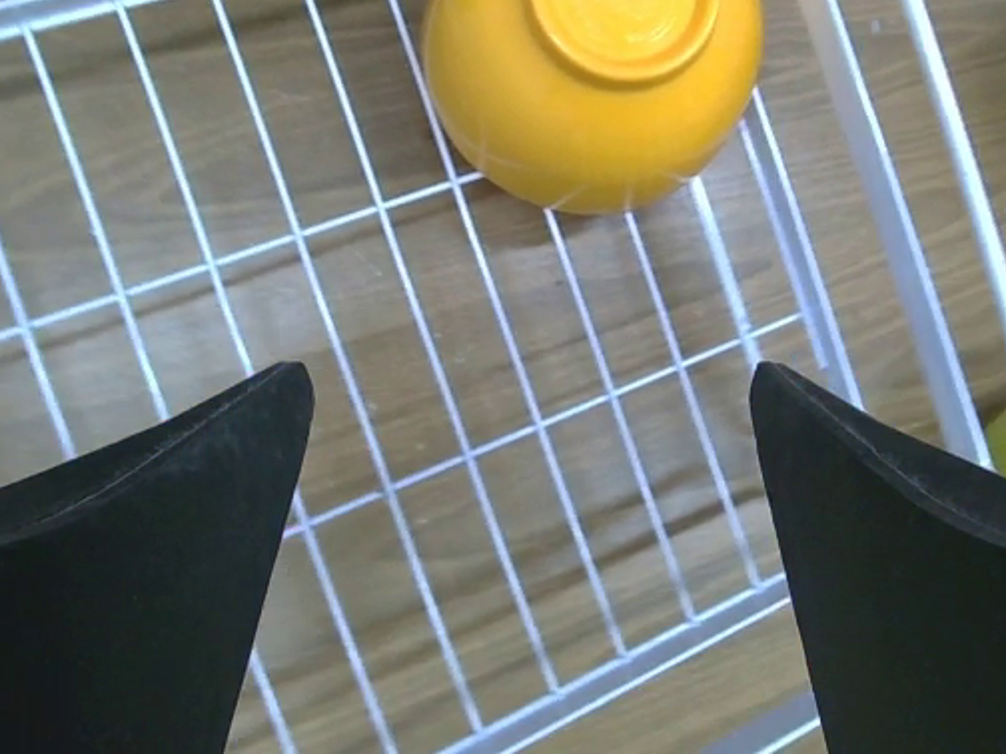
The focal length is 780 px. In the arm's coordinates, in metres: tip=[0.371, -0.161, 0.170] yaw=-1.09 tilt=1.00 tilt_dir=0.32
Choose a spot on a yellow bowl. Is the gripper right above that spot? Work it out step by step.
Yellow bowl: at (593, 16)
Going straight down, the gripper lands at: (447, 376)
Error right in the picture ≈ 0.026 m
Error up in the picture ≈ 0.096 m
Picture right, in the arm's axes = (cos(yaw), sin(yaw)) = (cos(-1.09), sin(-1.09)) = (0.462, -0.887)
Picture up, in the arm's axes = (-sin(yaw), cos(yaw)) = (0.887, 0.462)
Move = error right · picture right + error up · picture up = 0.026 · (0.462, -0.887) + 0.096 · (0.887, 0.462) = (0.097, 0.021) m
New position = tip + move = (0.371, -0.161) + (0.097, 0.021) = (0.468, -0.140) m
Distance to move = √(0.097² + 0.021²) = 0.099 m
Lined up (within 0.02 m)? 0.099 ≥ 0.02, so no
